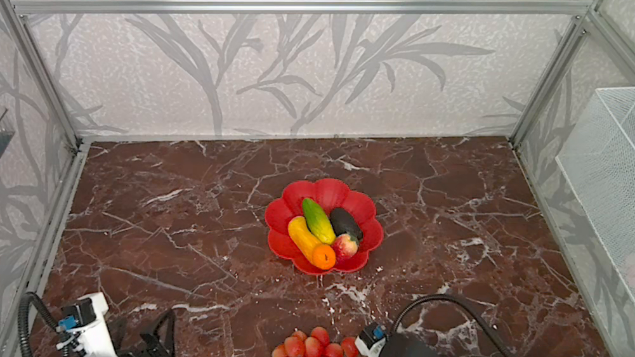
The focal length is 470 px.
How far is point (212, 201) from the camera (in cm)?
111.0
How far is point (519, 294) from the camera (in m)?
0.966
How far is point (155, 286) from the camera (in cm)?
97.0
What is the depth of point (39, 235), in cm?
110.6
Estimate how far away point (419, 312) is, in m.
0.938
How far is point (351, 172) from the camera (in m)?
1.169
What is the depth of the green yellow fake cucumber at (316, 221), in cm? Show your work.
Opposite edges: (303, 199), (330, 243)
True span ≈ 11.7 cm
Span in the image = √((330 − 303)² + (243 − 199)²) = 52 px
Depth = focal length × true span ÷ span in the image = 470 × 11.7 ÷ 52 = 105.8 cm
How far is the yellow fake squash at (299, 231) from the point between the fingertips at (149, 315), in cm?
39.6
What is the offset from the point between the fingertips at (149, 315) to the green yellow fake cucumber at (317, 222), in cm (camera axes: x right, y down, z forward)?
28.4, -11.4, 31.0
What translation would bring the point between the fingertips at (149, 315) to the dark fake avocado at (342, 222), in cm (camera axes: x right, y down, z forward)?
33.8, -11.4, 30.9
